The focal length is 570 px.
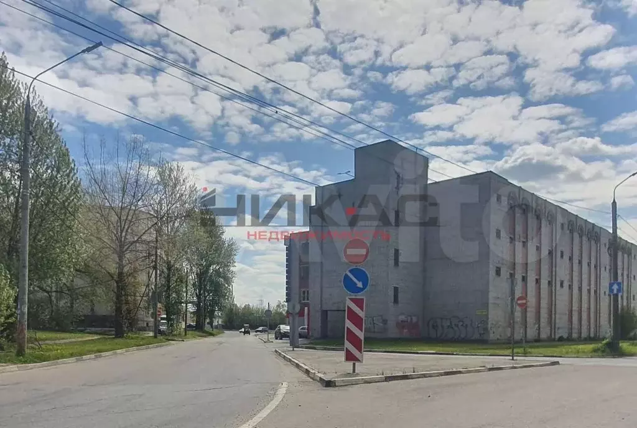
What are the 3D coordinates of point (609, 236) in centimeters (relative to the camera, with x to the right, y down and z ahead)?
(3726, 291, 7250)

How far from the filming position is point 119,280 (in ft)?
123

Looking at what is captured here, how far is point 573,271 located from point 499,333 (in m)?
18.3

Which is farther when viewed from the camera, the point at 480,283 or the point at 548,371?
the point at 480,283

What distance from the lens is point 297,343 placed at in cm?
3547

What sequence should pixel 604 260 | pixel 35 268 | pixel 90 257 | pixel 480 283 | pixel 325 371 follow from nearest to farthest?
pixel 325 371
pixel 35 268
pixel 90 257
pixel 480 283
pixel 604 260

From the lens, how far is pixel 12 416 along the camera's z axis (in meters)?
8.78

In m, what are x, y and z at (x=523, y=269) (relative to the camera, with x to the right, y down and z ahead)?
(18.69, 5.08, 51.59)

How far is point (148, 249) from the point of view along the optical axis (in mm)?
39062

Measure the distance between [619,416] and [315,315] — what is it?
1767 inches

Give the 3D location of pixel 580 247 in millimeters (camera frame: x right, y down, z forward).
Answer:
(28878, 3743, 62469)

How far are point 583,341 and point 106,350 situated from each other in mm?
44784

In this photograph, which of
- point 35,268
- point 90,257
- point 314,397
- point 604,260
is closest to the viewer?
point 314,397

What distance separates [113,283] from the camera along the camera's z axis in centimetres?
3969

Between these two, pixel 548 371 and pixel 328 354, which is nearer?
pixel 548 371

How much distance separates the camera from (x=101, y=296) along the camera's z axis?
129ft

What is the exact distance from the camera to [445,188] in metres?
50.6

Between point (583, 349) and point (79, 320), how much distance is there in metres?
35.7

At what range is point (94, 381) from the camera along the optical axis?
14125mm

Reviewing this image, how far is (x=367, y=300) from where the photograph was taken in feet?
159

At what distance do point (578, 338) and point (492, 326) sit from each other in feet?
65.3

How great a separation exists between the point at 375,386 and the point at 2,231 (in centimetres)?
1913

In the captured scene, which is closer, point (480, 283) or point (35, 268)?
point (35, 268)
